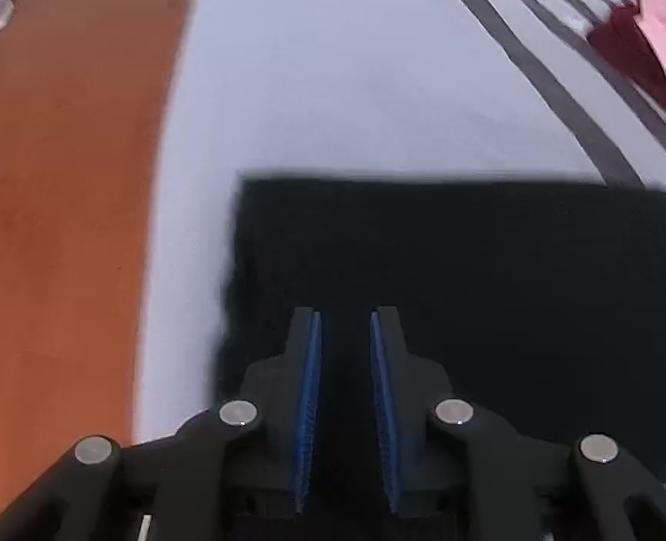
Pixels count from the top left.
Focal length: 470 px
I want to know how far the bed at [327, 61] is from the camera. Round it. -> 14 inches
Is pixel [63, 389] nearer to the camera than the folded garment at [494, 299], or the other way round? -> the folded garment at [494, 299]
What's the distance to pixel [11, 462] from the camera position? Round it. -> 23 inches
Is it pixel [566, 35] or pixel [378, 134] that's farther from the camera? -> pixel [566, 35]
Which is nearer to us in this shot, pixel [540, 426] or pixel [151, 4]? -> pixel [540, 426]
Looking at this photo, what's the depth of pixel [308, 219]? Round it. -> 8 inches
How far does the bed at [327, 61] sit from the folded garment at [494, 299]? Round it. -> 10 inches
